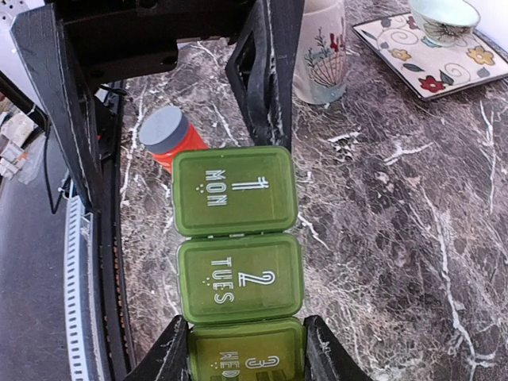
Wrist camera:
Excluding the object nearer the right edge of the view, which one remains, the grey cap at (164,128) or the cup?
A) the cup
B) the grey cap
B

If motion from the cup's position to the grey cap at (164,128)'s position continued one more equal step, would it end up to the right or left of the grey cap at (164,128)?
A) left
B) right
A

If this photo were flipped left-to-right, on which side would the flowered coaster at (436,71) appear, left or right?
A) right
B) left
B

